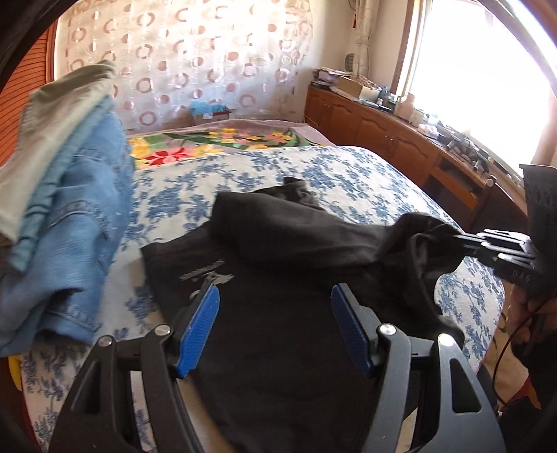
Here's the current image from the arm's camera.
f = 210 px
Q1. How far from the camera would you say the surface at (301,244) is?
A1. 6.8 inches

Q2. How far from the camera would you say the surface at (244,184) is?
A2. 11.4 inches

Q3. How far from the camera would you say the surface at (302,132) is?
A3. 49.5 inches

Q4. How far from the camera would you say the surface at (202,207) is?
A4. 9.7 inches

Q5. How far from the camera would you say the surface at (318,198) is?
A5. 11.4 inches

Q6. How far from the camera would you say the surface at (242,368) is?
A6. 5.0 inches

